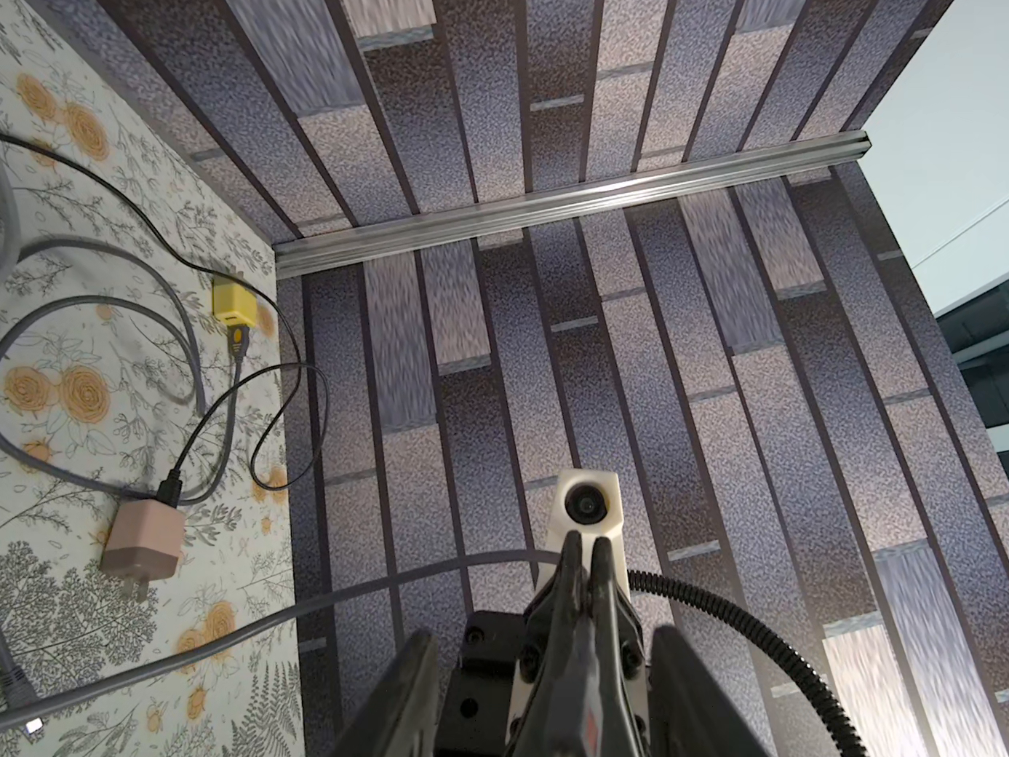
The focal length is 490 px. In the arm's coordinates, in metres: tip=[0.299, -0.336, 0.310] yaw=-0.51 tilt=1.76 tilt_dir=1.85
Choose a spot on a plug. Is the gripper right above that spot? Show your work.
Plug: at (576, 720)
Going straight down, the gripper lands: left of the picture
Gap right in the picture ≈ 0.009 m
Gap up in the picture ≈ -0.011 m
Picture right, in the arm's axes = (cos(yaw), sin(yaw)) = (cos(-0.51), sin(-0.51)) = (0.873, -0.488)
Picture up, in the arm's axes = (-sin(yaw), cos(yaw)) = (0.488, 0.873)
Move = gap right × picture right + gap up × picture up = 0.009 × (0.873, -0.488) + (-0.011) × (0.488, 0.873) = (0.002, -0.014) m
Goal = tip + move = (0.299, -0.336) + (0.002, -0.014) = (0.301, -0.350) m
Length of the move = √(0.002² + (-0.014)²) = 0.014 m
Lined up (within 0.02 m)? 0.014 < 0.02, so yes
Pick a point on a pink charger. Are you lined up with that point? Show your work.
Pink charger: at (143, 542)
Going straight down, the gripper lands: left of the picture
Gap right in the picture ≈ -0.093 m (measured parallel to the ground, though from here the point appears right of the landing spot)
Gap up in the picture ≈ 0.247 m
Picture right, in the arm's axes = (cos(yaw), sin(yaw)) = (cos(-0.51), sin(-0.51)) = (0.873, -0.488)
Picture up, in the arm's axes = (-sin(yaw), cos(yaw)) = (0.488, 0.873)
Move = gap right × picture right + gap up × picture up = -0.093 × (0.873, -0.488) + 0.247 × (0.488, 0.873) = (0.039, 0.261) m
Goal = tip + move = (0.299, -0.336) + (0.039, 0.261) = (0.338, -0.075) m
Length of the move = √(0.039² + 0.261²) = 0.264 m
Lined up (within 0.02 m)? 0.264 ≥ 0.02, so no
